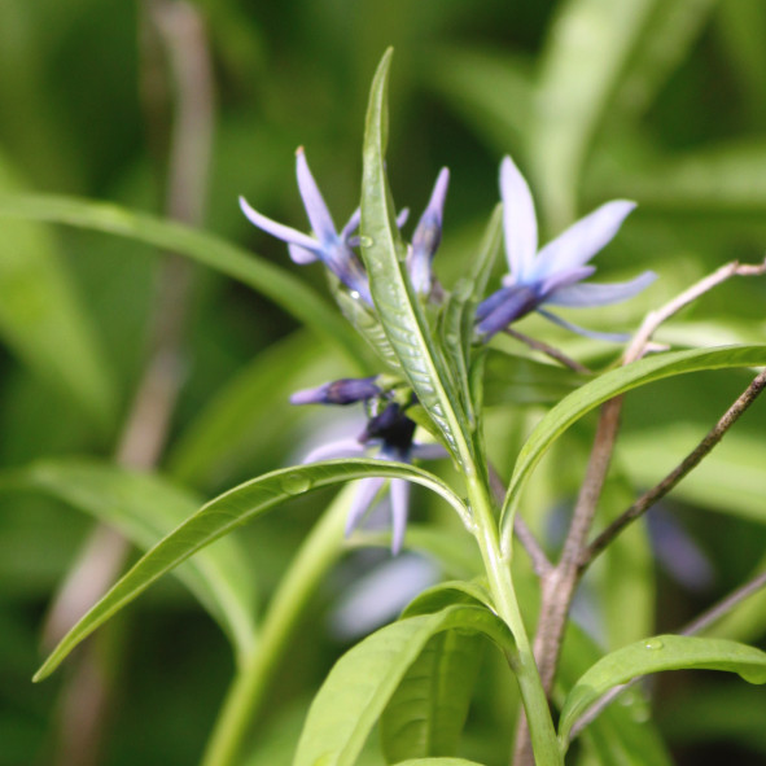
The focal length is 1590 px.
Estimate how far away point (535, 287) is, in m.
0.220
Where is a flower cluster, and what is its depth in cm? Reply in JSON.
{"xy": [493, 311], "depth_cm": 21.4}
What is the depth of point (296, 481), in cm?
18.4
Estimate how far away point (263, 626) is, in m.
0.261
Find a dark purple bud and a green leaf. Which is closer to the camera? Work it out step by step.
Dark purple bud: at (338, 392), depth ≈ 21.1 cm
Green leaf: at (227, 521), depth ≈ 18.4 cm
Depths: 18.4 < 21.1
Closer: green leaf
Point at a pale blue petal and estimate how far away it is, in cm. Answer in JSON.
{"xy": [517, 219], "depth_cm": 22.5}
